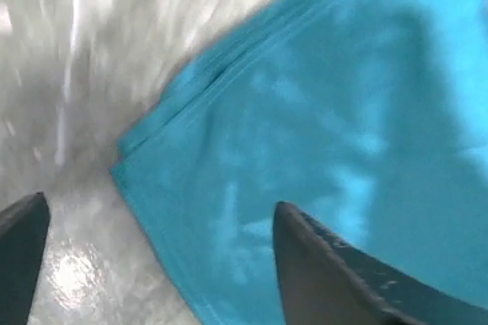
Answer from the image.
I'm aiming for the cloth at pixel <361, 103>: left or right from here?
right
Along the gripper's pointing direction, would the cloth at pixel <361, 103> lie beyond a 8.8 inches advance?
nope
